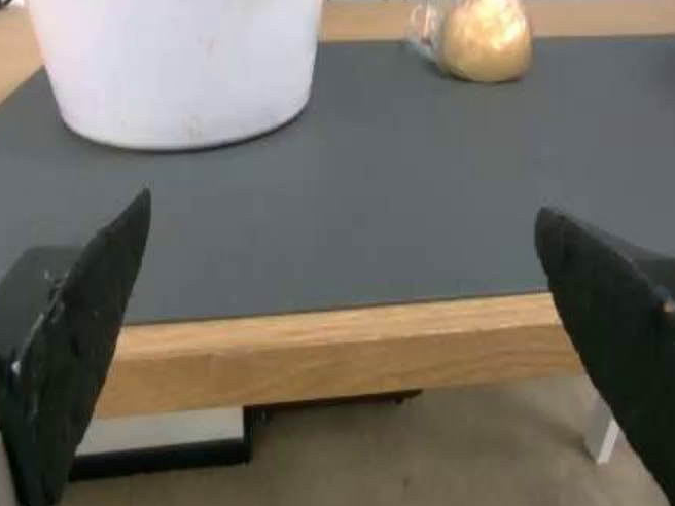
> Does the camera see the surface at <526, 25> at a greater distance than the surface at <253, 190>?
yes
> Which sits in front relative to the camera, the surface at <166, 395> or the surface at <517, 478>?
the surface at <166, 395>
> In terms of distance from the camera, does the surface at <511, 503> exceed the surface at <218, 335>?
yes
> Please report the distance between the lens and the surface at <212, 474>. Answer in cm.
110.9 cm
